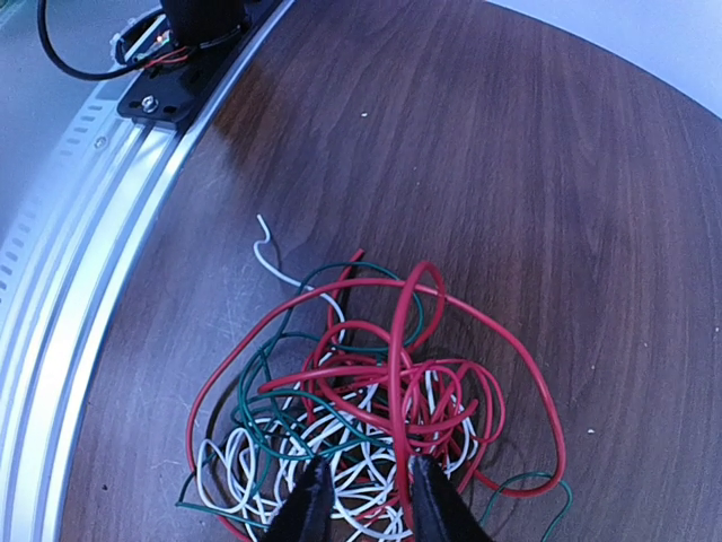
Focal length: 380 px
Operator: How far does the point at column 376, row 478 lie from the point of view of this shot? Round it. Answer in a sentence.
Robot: I'd estimate 0.17 m.
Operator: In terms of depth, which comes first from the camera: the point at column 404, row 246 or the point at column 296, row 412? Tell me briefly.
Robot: Should be the point at column 296, row 412.
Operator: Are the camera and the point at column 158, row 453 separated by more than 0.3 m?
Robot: no
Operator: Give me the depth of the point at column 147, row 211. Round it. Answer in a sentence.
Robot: I'd estimate 0.21 m.
